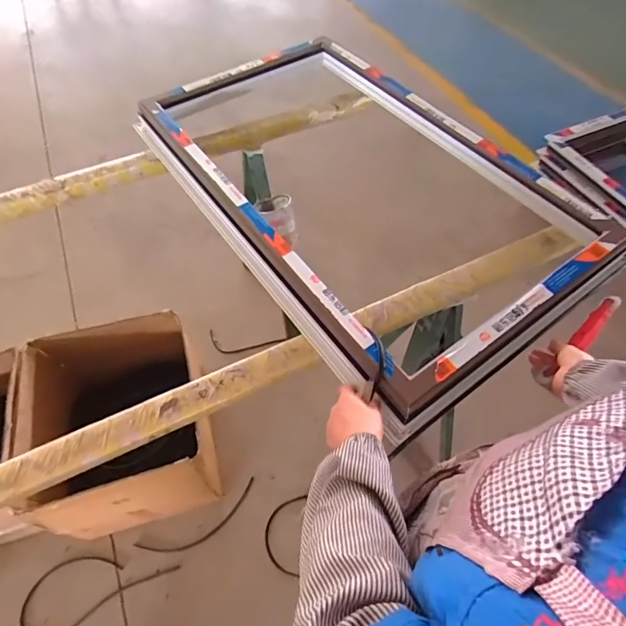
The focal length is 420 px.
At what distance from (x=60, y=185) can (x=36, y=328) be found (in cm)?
158.2

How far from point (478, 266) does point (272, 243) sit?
0.41 metres

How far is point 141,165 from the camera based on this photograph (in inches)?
39.80

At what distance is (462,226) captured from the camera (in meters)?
2.46

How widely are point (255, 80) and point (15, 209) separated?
0.69 m

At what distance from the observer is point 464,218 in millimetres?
2413

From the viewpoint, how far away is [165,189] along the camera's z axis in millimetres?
2013

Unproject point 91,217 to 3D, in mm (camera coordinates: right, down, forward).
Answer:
(-1063, -462, 2027)

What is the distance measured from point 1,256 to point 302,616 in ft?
7.45

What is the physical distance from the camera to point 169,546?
52.65 inches

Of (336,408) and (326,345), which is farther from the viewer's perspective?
(326,345)

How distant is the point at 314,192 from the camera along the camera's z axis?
86.33 inches

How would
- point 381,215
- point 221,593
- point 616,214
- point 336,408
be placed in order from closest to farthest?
point 336,408 → point 221,593 → point 616,214 → point 381,215

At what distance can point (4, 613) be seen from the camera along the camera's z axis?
1.28 metres

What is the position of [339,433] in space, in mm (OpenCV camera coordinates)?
(34, 154, 546)

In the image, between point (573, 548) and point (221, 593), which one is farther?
point (221, 593)

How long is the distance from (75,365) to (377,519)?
1.28 m

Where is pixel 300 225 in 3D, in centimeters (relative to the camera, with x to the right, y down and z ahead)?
(-6.5, -47.2, 226.6)

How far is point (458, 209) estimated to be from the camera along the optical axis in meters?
2.37

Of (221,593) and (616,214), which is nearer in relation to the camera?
(221,593)

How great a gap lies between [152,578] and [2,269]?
5.277ft

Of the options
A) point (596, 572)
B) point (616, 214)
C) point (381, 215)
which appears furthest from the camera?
point (381, 215)

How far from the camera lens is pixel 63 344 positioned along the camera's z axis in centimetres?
131.3
